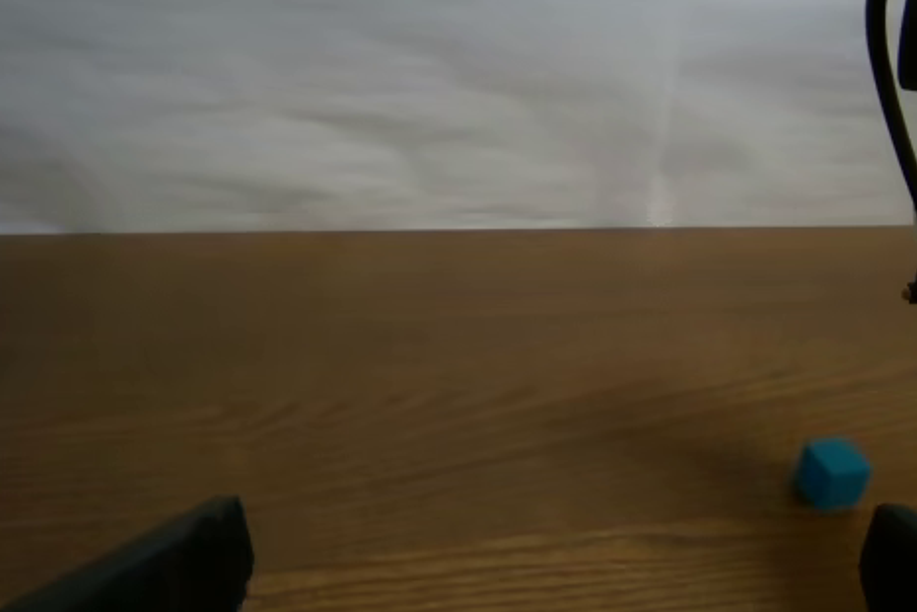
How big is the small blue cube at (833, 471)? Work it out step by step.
True span ≈ 3.8 cm
Opposite edges: (821, 507), (843, 442)
Span in pixels = sqrt((843 - 821)^2 + (507 - 442)^2) = 69 px
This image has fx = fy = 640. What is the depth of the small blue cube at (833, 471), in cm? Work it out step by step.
Depth = focal length * true span / span in pixels = 640 * 3.8 / 69 = 35.2 cm
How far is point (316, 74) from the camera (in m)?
0.533
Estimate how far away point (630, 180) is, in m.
0.644
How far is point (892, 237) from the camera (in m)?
0.713
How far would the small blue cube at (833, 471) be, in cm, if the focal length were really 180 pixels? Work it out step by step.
Depth = focal length * true span / span in pixels = 180 * 3.8 / 69 = 9.9 cm
